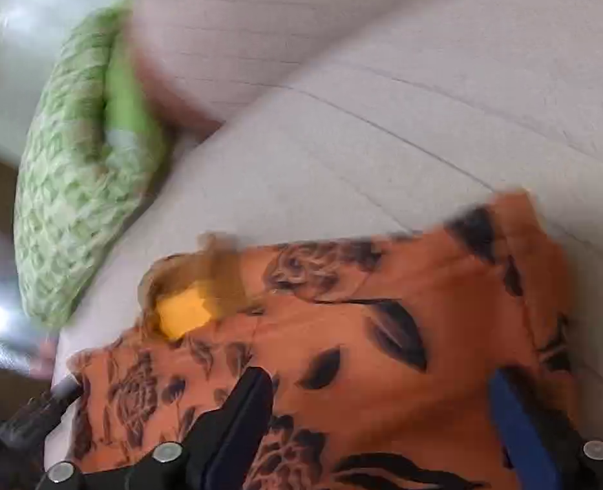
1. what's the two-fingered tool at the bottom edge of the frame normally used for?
gripping and picking up objects
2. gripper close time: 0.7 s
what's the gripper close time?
The gripper close time is 0.7 s.
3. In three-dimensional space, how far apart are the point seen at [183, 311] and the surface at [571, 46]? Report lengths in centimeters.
27.6 centimetres
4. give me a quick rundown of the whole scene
An orange cloth with a dark floral print is spread on a pale, lined surface, with a blurry brown and yellow item at its upper left edge. A green and white patterned fabric item sits at the upper left, and dark gripper fingers reach in from the bottom. The shot is a bit motion-blurred.
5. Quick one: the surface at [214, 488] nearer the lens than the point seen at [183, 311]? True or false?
true
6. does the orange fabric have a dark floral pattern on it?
Yes, it has dark flowers and leaves printed on it.
